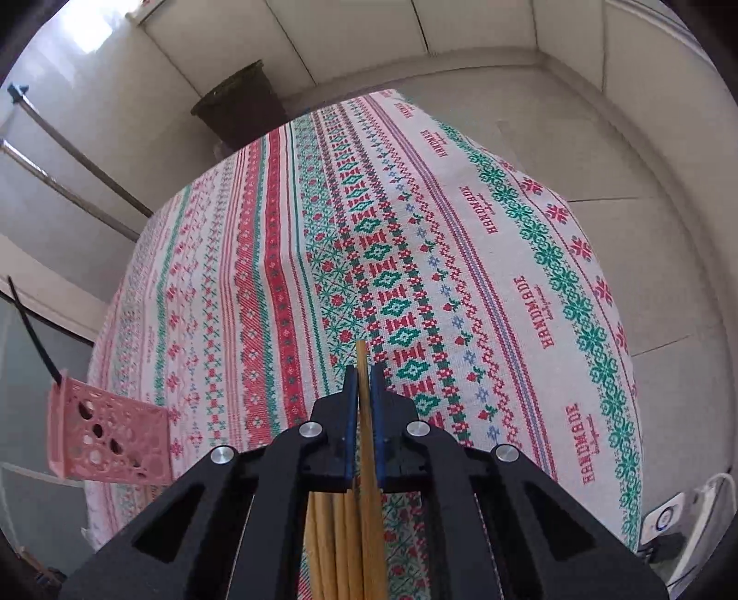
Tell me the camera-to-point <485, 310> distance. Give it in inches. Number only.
5.3
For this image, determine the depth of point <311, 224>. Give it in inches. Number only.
7.4
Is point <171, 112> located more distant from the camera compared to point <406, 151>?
yes
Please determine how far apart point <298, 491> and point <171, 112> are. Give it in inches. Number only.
41.3
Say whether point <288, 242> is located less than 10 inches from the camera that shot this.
yes
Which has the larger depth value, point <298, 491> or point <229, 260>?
point <229, 260>
